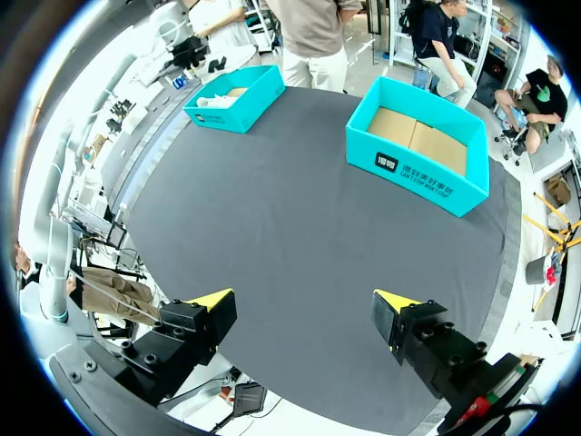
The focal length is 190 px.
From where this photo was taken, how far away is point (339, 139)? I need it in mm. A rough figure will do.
545 mm.
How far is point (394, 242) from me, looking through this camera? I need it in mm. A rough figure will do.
424 mm.
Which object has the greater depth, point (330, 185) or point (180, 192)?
Point (180, 192).
